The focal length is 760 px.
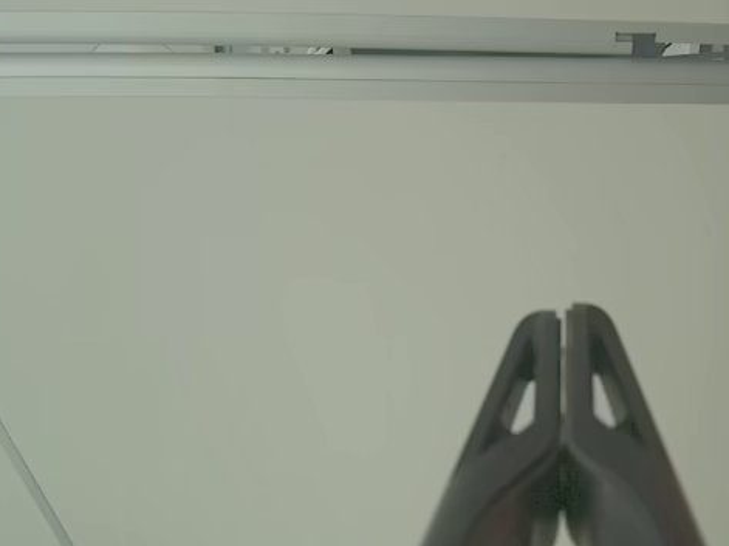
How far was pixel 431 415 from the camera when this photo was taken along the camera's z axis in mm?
943

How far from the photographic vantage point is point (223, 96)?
73.1 cm

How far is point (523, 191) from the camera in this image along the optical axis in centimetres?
73.4

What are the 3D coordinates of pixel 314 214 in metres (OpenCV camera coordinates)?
(-0.049, -0.061, 0.814)

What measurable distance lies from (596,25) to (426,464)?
0.599 metres

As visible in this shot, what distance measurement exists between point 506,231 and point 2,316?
60.9 cm

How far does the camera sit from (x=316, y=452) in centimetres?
102.7

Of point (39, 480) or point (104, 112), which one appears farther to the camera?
point (39, 480)

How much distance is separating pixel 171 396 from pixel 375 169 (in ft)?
1.430

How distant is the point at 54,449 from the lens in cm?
114.1

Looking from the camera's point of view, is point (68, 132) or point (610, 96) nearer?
point (610, 96)

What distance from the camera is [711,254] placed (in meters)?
0.712

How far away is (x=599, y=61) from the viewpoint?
64.8 centimetres

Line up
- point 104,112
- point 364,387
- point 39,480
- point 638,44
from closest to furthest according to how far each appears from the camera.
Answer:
1. point 638,44
2. point 104,112
3. point 364,387
4. point 39,480

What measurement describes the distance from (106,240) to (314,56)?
1.087ft

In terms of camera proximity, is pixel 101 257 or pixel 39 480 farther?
pixel 39 480

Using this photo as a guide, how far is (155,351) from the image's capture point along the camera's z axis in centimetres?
98.4

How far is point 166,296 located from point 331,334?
0.609 ft

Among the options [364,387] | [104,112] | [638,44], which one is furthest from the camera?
[364,387]

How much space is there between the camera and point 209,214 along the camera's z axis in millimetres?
847

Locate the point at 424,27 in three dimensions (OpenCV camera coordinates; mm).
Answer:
(52, -218, 677)

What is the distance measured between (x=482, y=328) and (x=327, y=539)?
46.2cm

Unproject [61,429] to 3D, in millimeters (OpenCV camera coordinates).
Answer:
(-383, 202, 1110)
